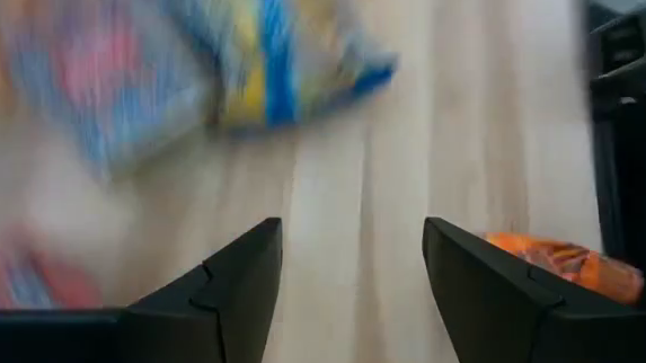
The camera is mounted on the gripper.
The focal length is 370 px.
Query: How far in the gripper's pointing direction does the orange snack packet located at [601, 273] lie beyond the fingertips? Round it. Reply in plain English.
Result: Along the tool axis, the orange snack packet located at [601, 273] sits beyond the tool tip by 0.08 metres.
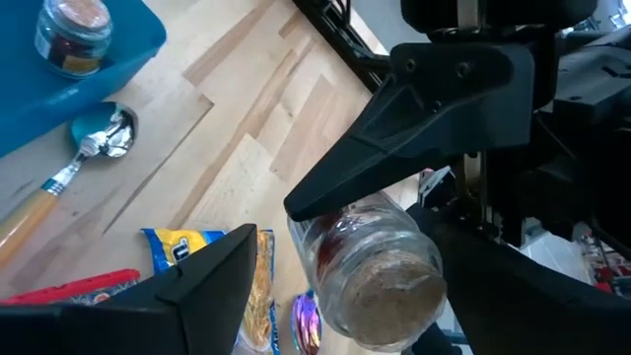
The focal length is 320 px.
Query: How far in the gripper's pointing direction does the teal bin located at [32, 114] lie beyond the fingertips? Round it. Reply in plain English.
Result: Along the tool axis, the teal bin located at [32, 114] sits beyond the tool tip by 0.08 metres.
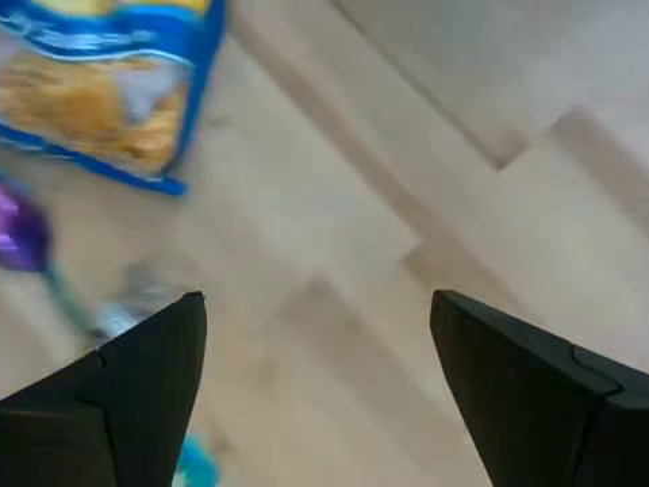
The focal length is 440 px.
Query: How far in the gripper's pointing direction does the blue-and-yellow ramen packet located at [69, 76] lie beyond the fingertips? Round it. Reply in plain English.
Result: Along the tool axis, the blue-and-yellow ramen packet located at [69, 76] sits beyond the tool tip by 0.11 metres.
